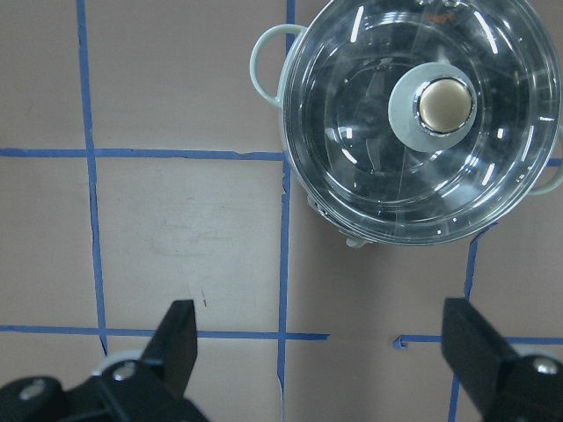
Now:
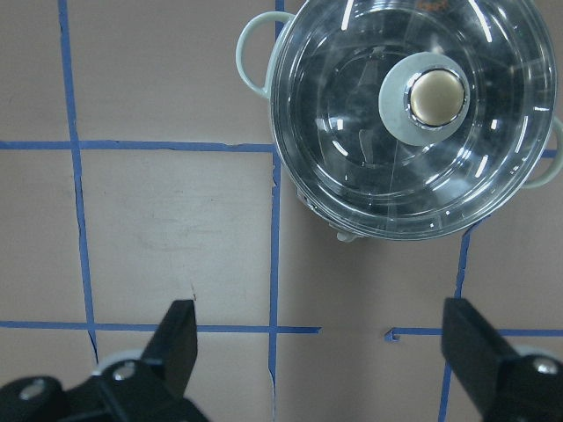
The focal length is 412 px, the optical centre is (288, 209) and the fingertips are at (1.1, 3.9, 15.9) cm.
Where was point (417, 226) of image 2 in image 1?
[425, 232]
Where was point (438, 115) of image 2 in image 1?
[446, 123]
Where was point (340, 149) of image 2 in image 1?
[350, 157]
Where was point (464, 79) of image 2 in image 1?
[471, 88]
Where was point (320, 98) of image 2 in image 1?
[330, 108]
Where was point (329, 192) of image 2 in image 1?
[339, 198]
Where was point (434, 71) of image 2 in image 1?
[442, 80]
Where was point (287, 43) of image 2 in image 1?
[299, 54]
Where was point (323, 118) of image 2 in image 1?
[332, 127]
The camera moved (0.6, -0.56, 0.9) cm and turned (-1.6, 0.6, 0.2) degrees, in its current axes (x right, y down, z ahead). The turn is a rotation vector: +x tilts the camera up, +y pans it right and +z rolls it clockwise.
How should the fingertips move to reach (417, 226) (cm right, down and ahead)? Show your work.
In image 1: (425, 232)
Lens distortion: small
Without the rotation = (425, 232) rotated by (1.6, -0.6, -0.2) degrees = (420, 220)
Parallax in y = 220 - 226 = -6 px, too small to triangulate
Depth: about 36.5 cm
Right of the camera = (x - centre x) * depth / focal length = (417 - 288) * 36.5 / 412 = 11.4 cm
Down from the camera = (y - centre y) * depth / focal length = (226 - 209) * 36.5 / 412 = 1.5 cm
Offset = (right, down, depth) - fingertips = (11.4, 1.5, 36.5) - (1.1, 3.9, 15.9) = (10.3, -2.4, 20.6) cm
If I closed now, would that point be between the fingertips? no
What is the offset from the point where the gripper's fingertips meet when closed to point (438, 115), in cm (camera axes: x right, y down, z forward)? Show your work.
In image 1: (446, 123)
Lens distortion: small
Without the rotation = (446, 123) rotated by (1.6, -0.6, -0.2) degrees = (442, 111)
Parallax in x = 442 - 438 = 4 px, too small to triangulate
Depth: about 28.7 cm
Right of the camera = (x - centre x) * depth / focal length = (438 - 288) * 28.7 / 412 = 10.4 cm
Down from the camera = (y - centre y) * depth / focal length = (115 - 209) * 28.7 / 412 = -6.5 cm
Offset = (right, down, depth) - fingertips = (10.4, -6.5, 28.7) - (1.1, 3.9, 15.9) = (9.3, -10.4, 12.8) cm
If I closed now, would that point be between the fingertips? no
